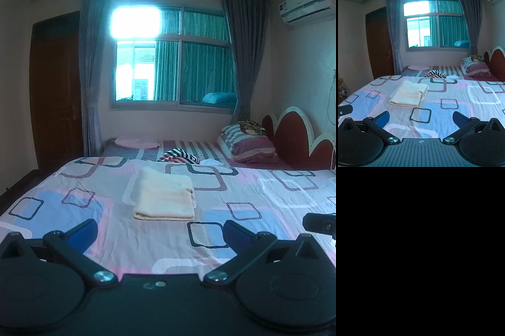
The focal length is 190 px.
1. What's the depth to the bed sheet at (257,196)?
0.68 m
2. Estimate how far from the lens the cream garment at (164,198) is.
0.59 m
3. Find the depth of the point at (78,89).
2.08 m
